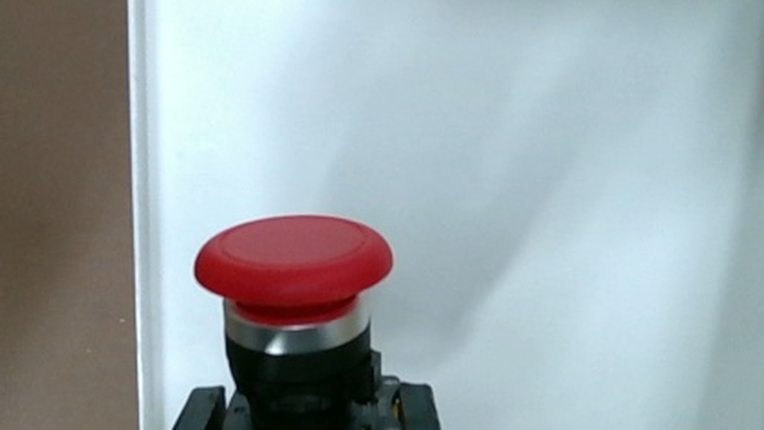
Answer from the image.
Measured side to side, is the red button larger than 0.017 metres?
Options: No | Yes
Yes
What's the depth of the red button in this frame?
Options: 0.025 metres | 0.044 metres | 0.077 metres | 0.134 metres
0.134 metres
